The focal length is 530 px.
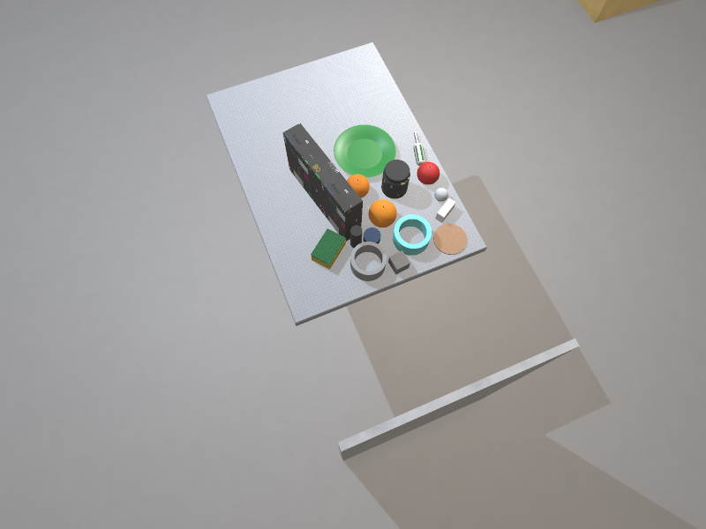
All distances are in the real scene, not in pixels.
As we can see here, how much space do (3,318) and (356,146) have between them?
1690 millimetres

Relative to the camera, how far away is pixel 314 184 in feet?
4.626

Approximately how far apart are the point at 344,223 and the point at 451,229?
1.065 feet

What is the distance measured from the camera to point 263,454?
79.50 inches

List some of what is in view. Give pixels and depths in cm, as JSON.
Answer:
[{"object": "box", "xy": [322, 181], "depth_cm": 133.8}, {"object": "jar", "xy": [395, 179], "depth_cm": 144.0}, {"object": "cylinder", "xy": [371, 235], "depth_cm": 146.1}, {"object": "screwdriver", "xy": [418, 151], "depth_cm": 156.2}]

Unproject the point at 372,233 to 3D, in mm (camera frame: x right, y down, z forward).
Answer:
(55, -87, 1464)

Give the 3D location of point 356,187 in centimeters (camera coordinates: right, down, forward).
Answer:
(0.9, -21.6, 147.6)

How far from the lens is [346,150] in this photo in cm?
158.4

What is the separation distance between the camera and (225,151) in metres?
2.516

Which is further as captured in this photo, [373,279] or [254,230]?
[254,230]

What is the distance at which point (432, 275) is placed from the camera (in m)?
2.297

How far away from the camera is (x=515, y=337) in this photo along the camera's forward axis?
7.221 ft

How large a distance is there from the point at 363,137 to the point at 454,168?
100.5cm

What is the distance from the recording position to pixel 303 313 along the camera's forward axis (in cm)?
140.1

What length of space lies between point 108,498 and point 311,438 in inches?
30.63

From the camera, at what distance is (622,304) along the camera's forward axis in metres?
2.260

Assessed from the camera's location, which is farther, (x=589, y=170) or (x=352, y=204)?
(x=589, y=170)

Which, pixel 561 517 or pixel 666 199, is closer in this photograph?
pixel 561 517
